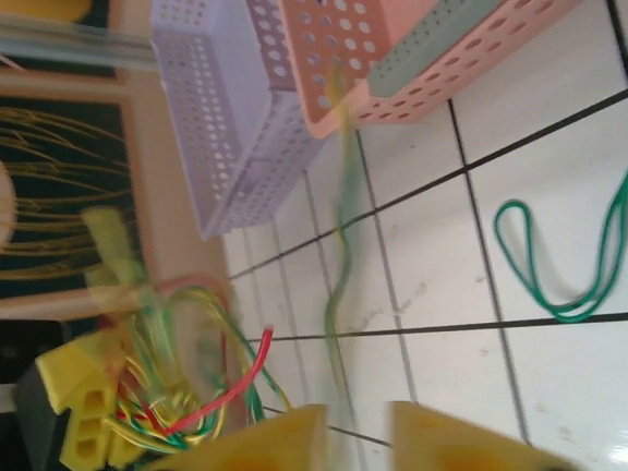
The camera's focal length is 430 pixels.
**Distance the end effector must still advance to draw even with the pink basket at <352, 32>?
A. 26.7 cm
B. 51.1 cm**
A

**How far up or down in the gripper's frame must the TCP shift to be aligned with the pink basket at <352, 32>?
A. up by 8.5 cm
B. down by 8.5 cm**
A

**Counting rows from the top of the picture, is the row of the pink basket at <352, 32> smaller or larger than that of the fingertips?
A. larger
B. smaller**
B

